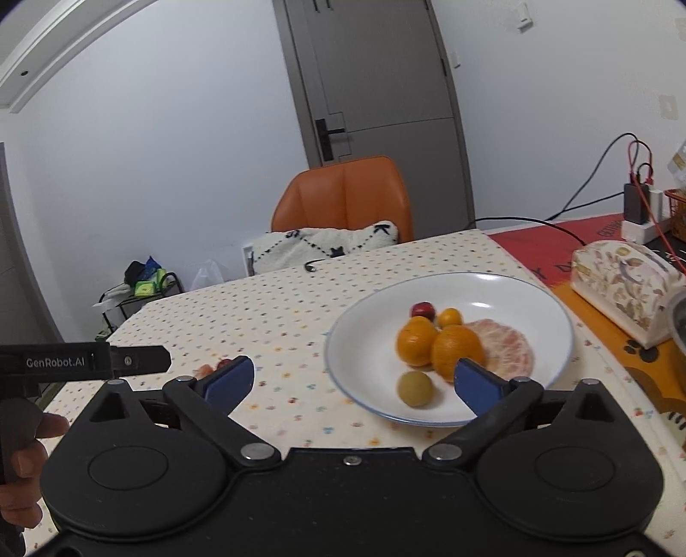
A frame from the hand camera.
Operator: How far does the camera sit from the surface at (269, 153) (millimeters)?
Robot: Roughly 1612 millimeters.
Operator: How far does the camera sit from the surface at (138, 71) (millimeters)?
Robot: Roughly 1315 millimeters.
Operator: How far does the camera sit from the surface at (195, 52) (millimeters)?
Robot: Roughly 1325 millimeters.
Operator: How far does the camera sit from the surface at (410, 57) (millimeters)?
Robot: Roughly 1413 millimeters.
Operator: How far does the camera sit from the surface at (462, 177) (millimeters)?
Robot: Roughly 1690 millimeters.
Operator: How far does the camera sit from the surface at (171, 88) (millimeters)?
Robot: Roughly 1400 millimeters.
